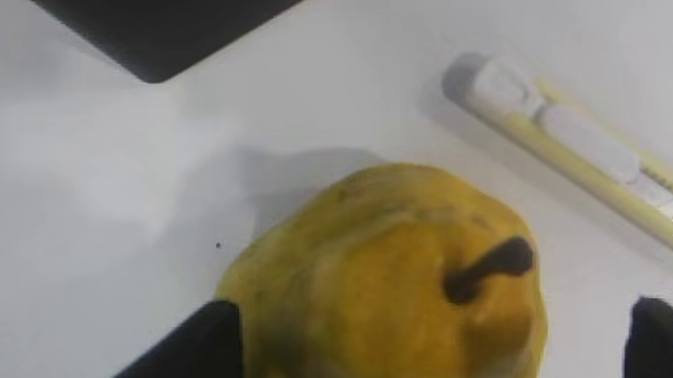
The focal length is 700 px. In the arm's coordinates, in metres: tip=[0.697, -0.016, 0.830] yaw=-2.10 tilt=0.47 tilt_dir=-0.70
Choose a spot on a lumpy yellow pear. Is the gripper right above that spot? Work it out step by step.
Lumpy yellow pear: pixel (393, 331)
Where the gripper would land: (434, 351)
Error right in the picture ≈ -0.009 m
Error up in the picture ≈ 0.007 m
Picture right, in the arm's axes = (cos(yaw), sin(yaw)) = (cos(-2.10), sin(-2.10)) = (-0.505, -0.863)
Picture up, in the arm's axes = (-sin(yaw), cos(yaw)) = (0.863, -0.505)
Move = error right × picture right + error up × picture up = -0.009 × (-0.505, -0.863) + 0.007 × (0.863, -0.505) = (0.011, 0.004) m
Goal = tip + move = (0.697, -0.016) + (0.011, 0.004) = (0.708, -0.012) m
Length of the move = √(0.011² + 0.004²) = 0.012 m
Lined up (within 0.02 m)? 0.012 < 0.02, so yes
